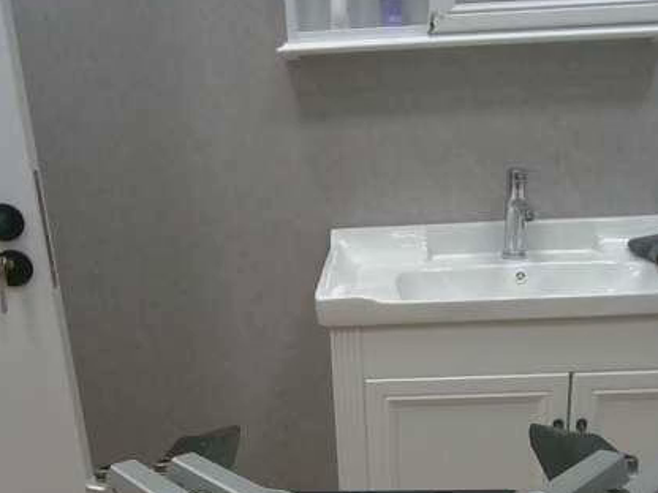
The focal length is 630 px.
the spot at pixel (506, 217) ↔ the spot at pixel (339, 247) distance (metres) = 0.4
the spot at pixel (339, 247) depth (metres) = 1.3
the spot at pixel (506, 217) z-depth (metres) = 1.3
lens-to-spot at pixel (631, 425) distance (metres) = 1.0
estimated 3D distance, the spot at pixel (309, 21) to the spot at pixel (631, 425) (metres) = 1.0
